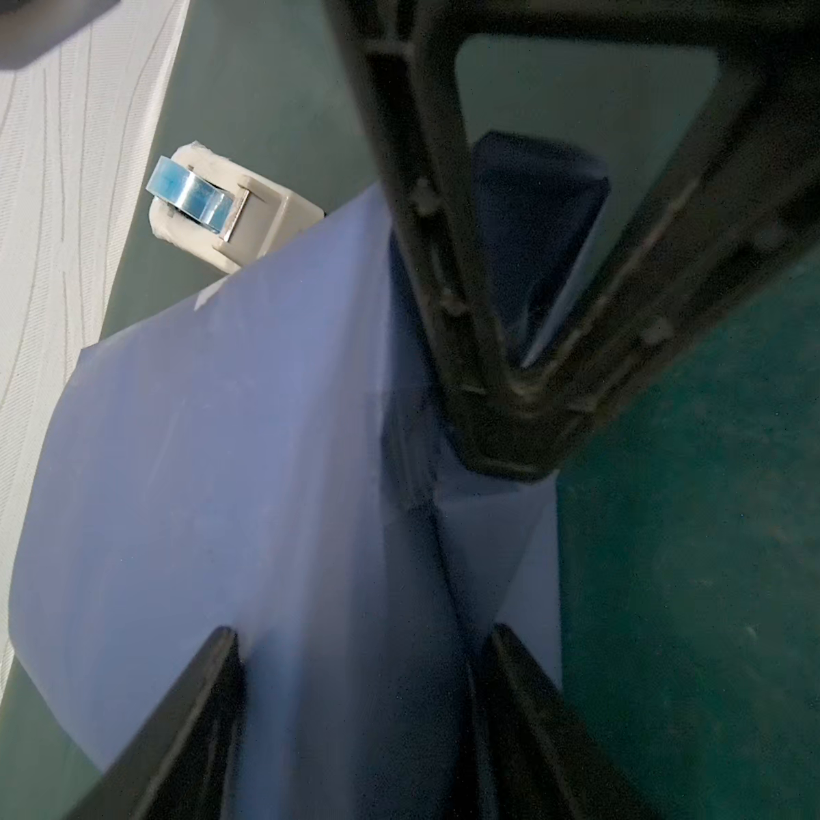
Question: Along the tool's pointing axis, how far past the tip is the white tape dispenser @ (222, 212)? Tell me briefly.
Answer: 19.7 centimeters along the approach axis.

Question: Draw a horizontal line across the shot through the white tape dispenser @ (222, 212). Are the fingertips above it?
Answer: No.

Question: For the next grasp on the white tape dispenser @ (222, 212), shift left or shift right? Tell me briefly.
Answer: The white tape dispenser @ (222, 212)? left.

